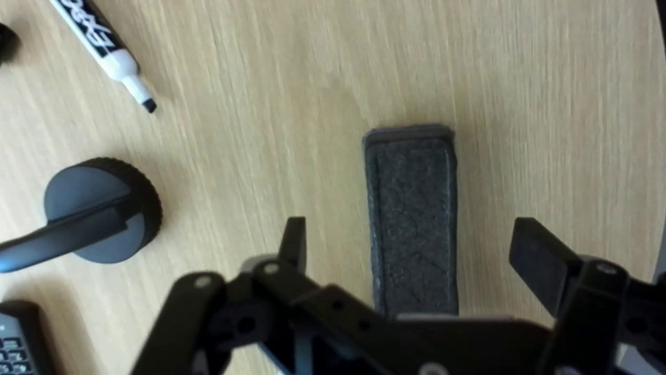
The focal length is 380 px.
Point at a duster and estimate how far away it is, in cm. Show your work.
Location: (415, 224)
Opposite edges: (369, 224), (456, 218)
Span in the image = sqrt((456 - 369)**2 + (224 - 218)**2) = 87 px
Real span ~ 4.7 cm
Depth = focal length * real span / span in the image = 380 * 4.7 / 87 = 20.5 cm
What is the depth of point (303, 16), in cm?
21.0
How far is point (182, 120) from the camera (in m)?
0.236
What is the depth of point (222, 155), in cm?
24.1
